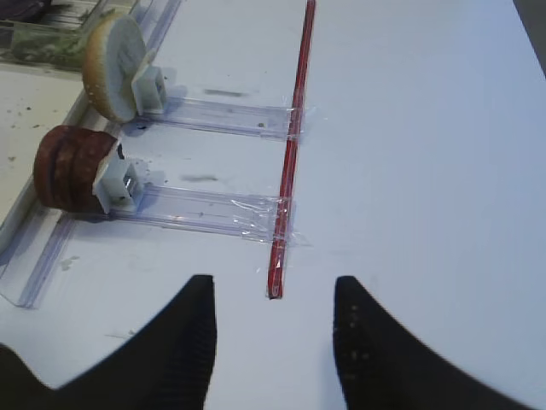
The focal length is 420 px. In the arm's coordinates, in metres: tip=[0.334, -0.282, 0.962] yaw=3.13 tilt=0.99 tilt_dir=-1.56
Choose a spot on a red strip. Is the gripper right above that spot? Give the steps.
Red strip: pixel (277, 258)
Spot straight below the gripper: (280, 405)
Offset right in the picture ~ -0.002 m
Offset up in the picture ~ 0.100 m
Picture right, in the arm's axes = (cos(yaw), sin(yaw)) = (cos(3.13), sin(3.13)) = (-1.000, 0.012)
Picture up, in the arm's axes = (-sin(yaw), cos(yaw)) = (-0.012, -1.000)
Move = offset right * picture right + offset up * picture up = -0.002 * (-1.000, 0.012) + 0.100 * (-0.012, -1.000) = (0.001, -0.100) m
Target = tip + move = (0.334, -0.282) + (0.001, -0.100) = (0.335, -0.382) m
Length of the move = sqrt(0.001**2 + (-0.100)**2) = 0.100 m
Lined up (within 0.02 m)? 0.100 >= 0.02, so no
